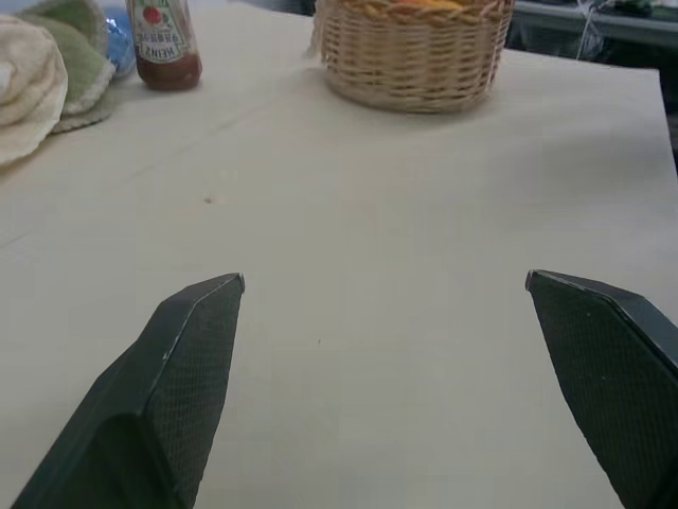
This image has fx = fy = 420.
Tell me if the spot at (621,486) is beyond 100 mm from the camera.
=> No
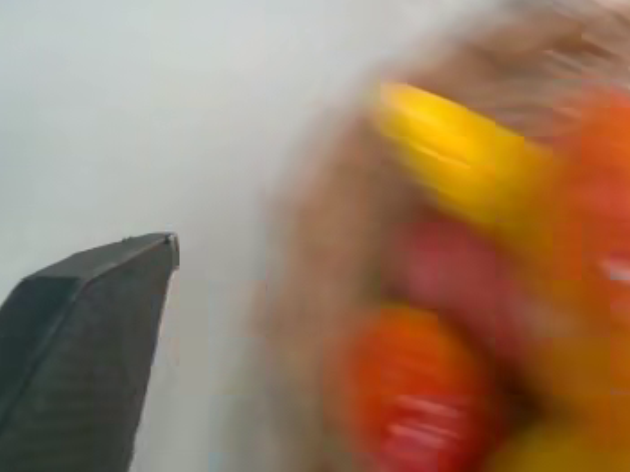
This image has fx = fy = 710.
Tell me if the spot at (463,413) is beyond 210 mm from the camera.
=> No
